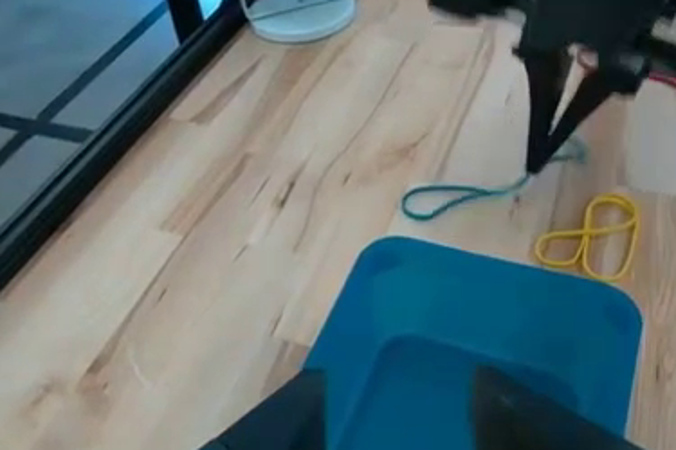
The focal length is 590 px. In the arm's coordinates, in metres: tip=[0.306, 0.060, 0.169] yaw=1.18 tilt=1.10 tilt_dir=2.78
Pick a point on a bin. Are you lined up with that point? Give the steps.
Bin: pixel (493, 351)
Spot straight below the gripper: below the picture
Offset right in the picture ≈ 0.055 m
Offset up in the picture ≈ 0.127 m
Picture right, in the arm's axes = (cos(yaw), sin(yaw)) = (cos(1.18), sin(1.18)) = (0.381, 0.925)
Picture up, in the arm's axes = (-sin(yaw), cos(yaw)) = (-0.925, 0.381)
Move = offset right * picture right + offset up * picture up = 0.055 * (0.381, 0.925) + 0.127 * (-0.925, 0.381) = (-0.097, 0.099) m
Target = tip + move = (0.306, 0.060) + (-0.097, 0.099) = (0.209, 0.159) m
Length of the move = sqrt((-0.097)^2 + 0.099^2) = 0.139 m
Lined up (within 0.02 m)? 0.139 >= 0.02, so no
